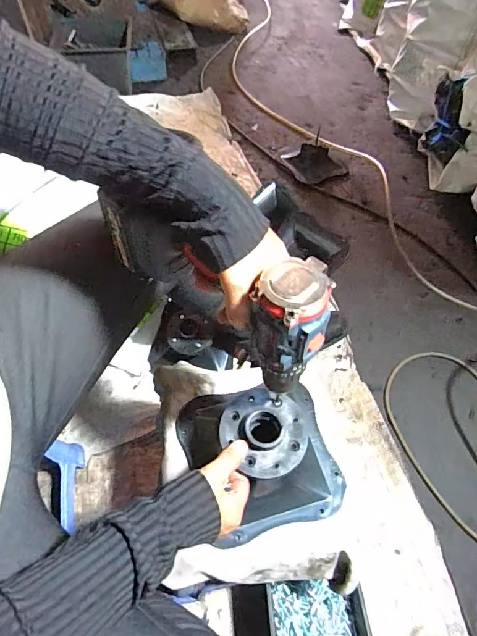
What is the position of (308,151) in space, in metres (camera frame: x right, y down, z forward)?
(0.217, -0.521, 1.270)

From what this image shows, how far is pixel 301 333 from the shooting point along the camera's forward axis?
31.9 centimetres

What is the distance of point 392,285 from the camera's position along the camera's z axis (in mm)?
1045

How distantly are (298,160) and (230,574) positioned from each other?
3.731ft

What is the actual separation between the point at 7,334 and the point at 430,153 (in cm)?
127.0

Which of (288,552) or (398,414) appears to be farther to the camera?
(398,414)

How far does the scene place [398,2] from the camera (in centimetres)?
161.3

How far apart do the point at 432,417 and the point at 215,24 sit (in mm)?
1810

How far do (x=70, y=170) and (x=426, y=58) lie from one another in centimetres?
136.6

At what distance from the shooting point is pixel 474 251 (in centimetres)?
105.1

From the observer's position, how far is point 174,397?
566 millimetres

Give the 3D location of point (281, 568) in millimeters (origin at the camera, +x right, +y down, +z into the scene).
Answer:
(49, 283, 459)

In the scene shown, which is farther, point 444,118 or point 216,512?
point 444,118

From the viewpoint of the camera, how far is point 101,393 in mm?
822

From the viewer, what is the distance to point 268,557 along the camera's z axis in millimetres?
458

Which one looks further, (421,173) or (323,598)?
(421,173)

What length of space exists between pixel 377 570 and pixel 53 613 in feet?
1.894

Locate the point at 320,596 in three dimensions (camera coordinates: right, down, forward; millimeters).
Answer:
(117, 395, 575)

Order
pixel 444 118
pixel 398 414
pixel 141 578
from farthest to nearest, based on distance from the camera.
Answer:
pixel 444 118, pixel 398 414, pixel 141 578

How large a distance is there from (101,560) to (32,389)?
0.206 m

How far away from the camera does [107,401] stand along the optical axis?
81.2cm

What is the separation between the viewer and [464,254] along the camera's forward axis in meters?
1.066

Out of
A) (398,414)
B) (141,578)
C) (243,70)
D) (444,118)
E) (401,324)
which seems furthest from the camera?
(243,70)
